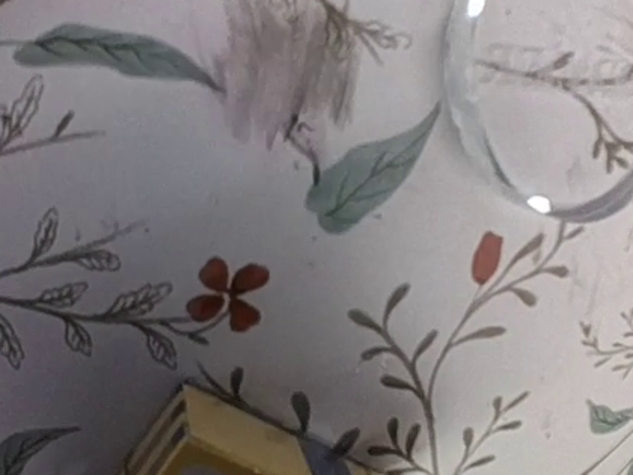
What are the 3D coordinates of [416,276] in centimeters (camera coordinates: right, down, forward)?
(2.0, 0.8, 10.2)

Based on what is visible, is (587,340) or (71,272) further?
(587,340)

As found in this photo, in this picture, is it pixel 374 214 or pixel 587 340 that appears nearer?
pixel 374 214

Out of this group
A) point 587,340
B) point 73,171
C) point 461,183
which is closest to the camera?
point 73,171

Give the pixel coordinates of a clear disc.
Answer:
(561, 70)

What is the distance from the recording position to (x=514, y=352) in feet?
0.376

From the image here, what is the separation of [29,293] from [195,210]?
0.110 ft

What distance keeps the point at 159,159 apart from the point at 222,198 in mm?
13

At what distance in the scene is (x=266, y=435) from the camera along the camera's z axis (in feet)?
0.302

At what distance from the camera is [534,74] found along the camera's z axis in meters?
0.093

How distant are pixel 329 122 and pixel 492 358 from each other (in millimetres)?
66

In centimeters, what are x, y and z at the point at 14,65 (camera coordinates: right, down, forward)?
(-4.9, -2.9, 7.2)

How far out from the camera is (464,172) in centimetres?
9.9

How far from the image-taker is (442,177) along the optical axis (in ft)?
0.321

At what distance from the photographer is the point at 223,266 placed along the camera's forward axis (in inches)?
3.55

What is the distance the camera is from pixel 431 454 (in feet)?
0.379

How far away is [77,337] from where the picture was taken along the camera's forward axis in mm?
85
